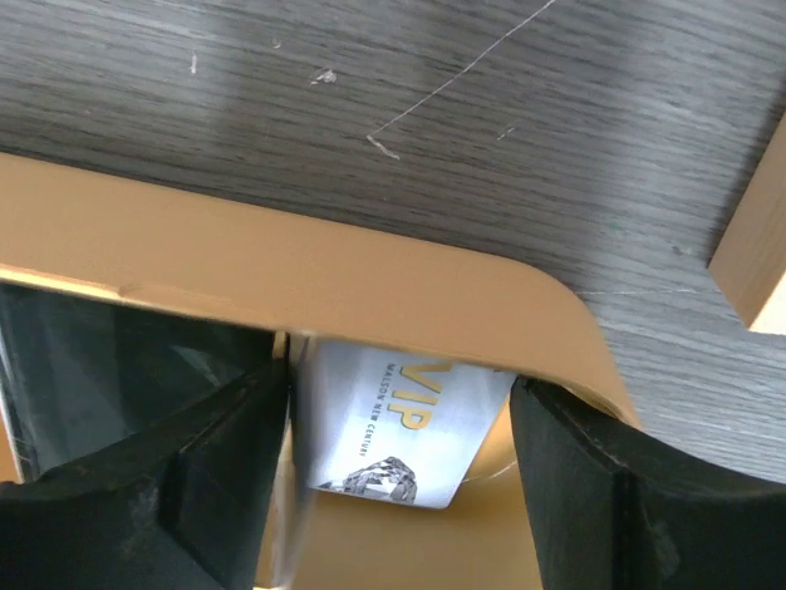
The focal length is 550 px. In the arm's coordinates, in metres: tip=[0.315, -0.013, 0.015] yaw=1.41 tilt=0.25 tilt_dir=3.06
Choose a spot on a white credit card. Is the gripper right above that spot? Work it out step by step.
White credit card: pixel (397, 408)
Spot straight below the gripper: (396, 373)
Offset right in the picture ≈ 0.000 m
Offset up in the picture ≈ 0.004 m
Picture right, in the arm's axes = (cos(yaw), sin(yaw)) = (cos(1.41), sin(1.41)) = (0.160, 0.987)
Picture up, in the arm's axes = (-sin(yaw), cos(yaw)) = (-0.987, 0.160)
Move = offset right × picture right + offset up × picture up = 0.000 × (0.160, 0.987) + 0.004 × (-0.987, 0.160) = (-0.004, 0.001) m
Goal = tip + move = (0.315, -0.013) + (-0.004, 0.001) = (0.311, -0.012) m
Length of the move = √((-0.004)² + 0.001²) = 0.004 m
Lined up (within 0.02 m)? 0.004 < 0.02, so yes
